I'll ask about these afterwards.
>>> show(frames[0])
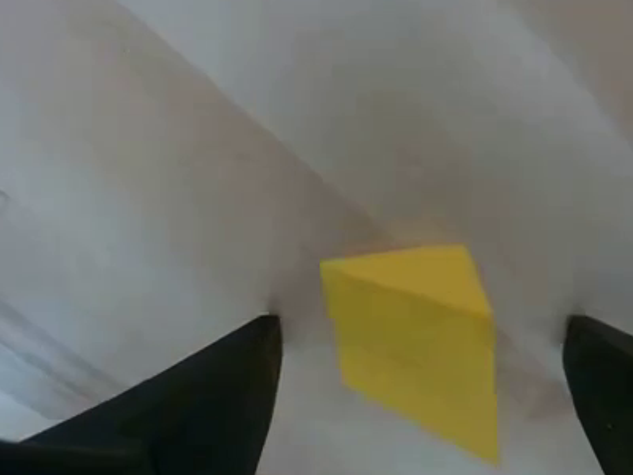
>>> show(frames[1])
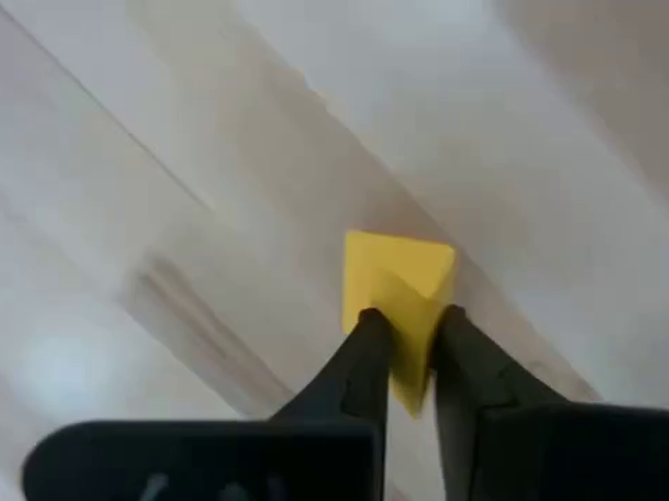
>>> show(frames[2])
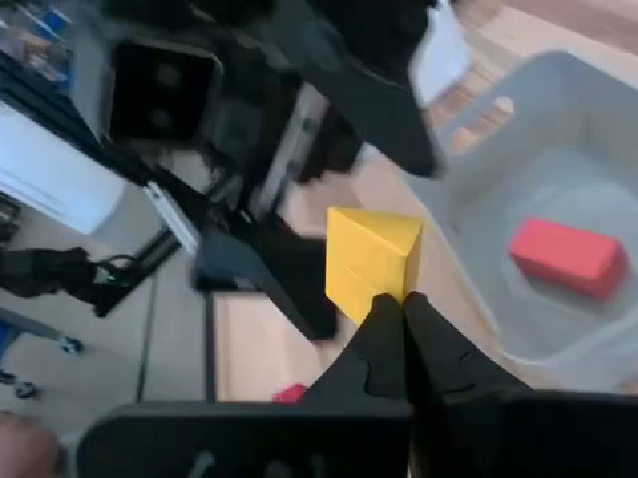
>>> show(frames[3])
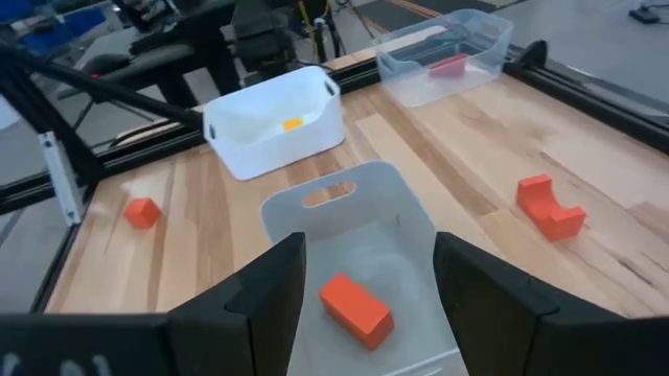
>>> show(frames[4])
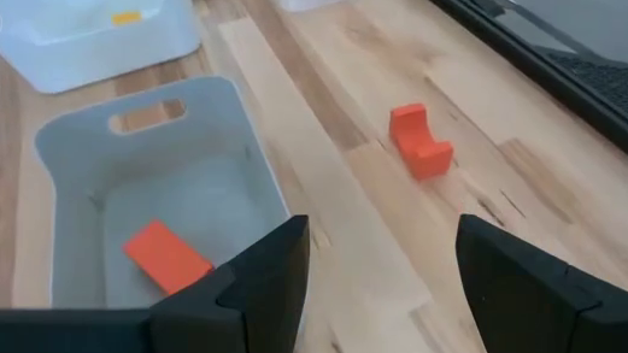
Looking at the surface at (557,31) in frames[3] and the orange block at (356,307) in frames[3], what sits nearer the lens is the orange block at (356,307) in frames[3].
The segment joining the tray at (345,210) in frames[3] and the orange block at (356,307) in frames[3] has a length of 11.2 cm.
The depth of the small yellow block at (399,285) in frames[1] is 10.4 cm.
